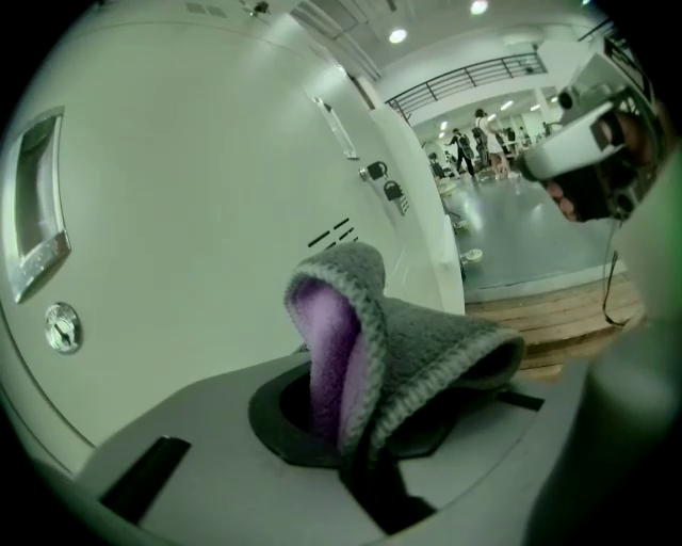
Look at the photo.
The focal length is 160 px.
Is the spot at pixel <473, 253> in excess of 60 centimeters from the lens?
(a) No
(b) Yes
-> (b)
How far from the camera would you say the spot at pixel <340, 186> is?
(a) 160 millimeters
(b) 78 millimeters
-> (a)
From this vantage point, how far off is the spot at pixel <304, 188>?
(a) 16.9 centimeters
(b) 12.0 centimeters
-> (b)
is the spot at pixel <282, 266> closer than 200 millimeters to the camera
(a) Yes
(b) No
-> (a)
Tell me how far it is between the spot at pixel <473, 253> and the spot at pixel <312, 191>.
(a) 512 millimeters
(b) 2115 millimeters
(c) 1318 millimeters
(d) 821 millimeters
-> (c)
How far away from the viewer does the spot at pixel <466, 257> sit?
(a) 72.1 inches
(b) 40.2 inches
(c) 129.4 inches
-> (b)
